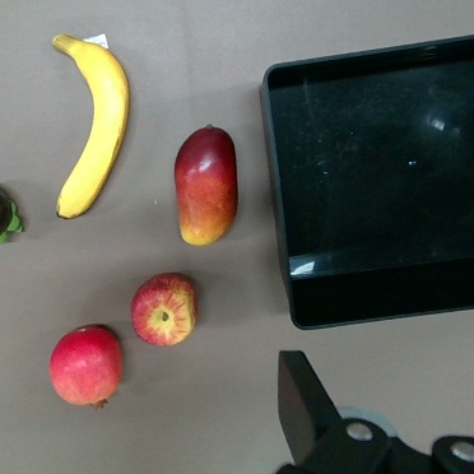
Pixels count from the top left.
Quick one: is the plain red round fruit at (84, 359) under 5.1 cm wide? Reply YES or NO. NO
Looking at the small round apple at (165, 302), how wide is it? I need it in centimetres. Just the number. 6.6
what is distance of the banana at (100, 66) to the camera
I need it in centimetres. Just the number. 49.1
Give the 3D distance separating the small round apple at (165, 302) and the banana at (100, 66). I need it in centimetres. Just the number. 24.4
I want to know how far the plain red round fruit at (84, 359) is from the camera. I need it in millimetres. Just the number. 504
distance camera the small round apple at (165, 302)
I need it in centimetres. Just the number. 49.4
